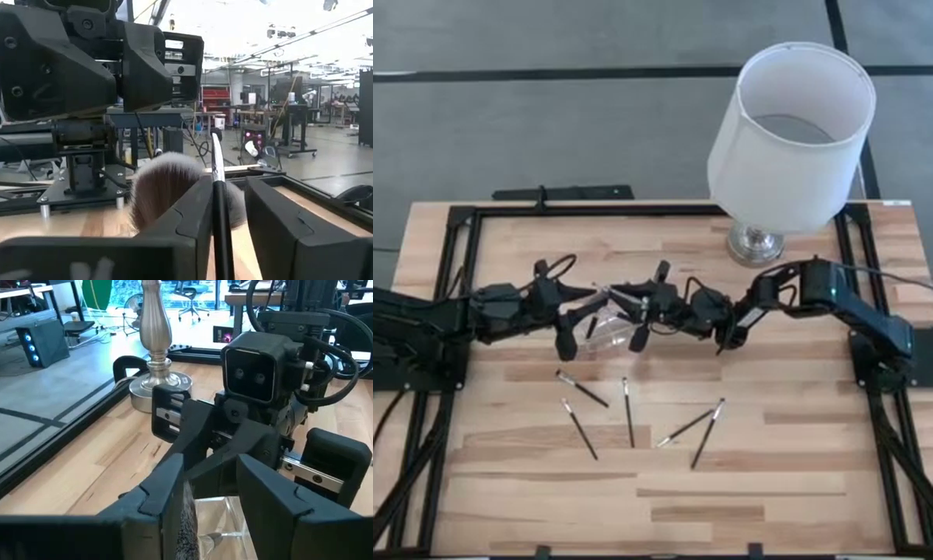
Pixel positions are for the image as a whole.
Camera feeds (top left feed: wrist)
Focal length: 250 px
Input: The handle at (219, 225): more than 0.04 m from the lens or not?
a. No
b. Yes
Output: b. Yes
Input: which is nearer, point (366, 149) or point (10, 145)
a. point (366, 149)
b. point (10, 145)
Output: b. point (10, 145)
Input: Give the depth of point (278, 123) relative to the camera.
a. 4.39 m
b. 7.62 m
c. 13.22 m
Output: a. 4.39 m
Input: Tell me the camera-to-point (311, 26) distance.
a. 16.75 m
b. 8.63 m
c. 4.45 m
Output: c. 4.45 m
